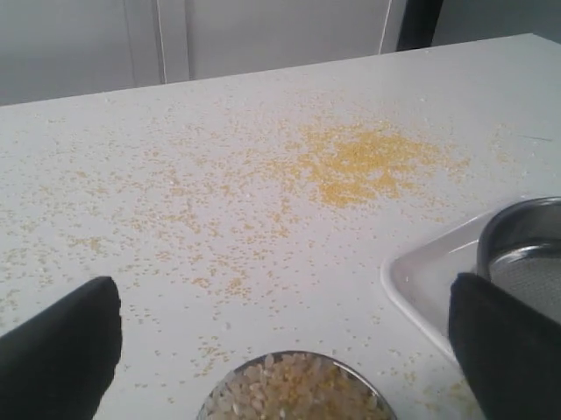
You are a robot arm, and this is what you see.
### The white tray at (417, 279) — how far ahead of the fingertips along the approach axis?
around 15.1 cm

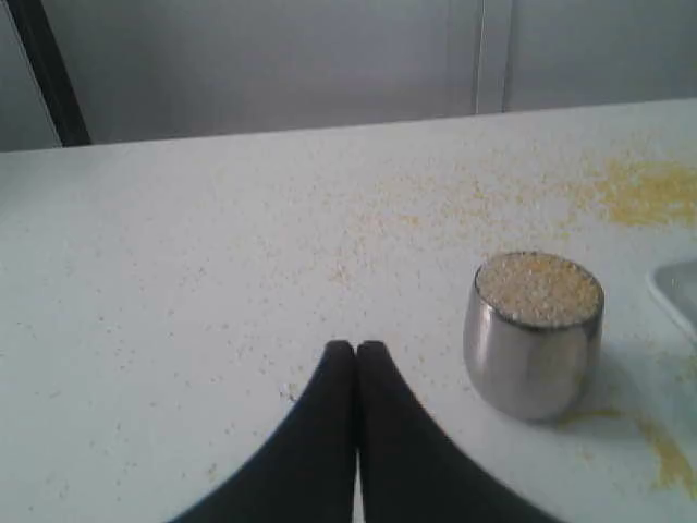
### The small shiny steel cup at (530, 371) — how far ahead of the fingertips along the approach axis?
around 14.0 cm

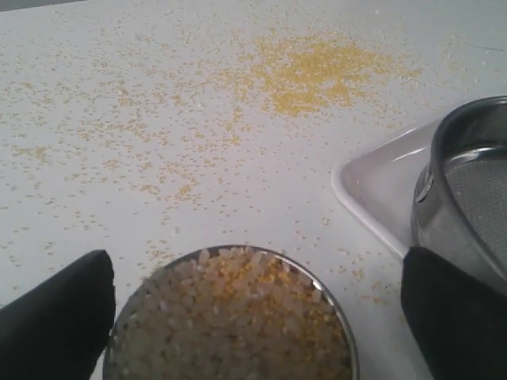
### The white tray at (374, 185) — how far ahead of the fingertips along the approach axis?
around 14.1 cm

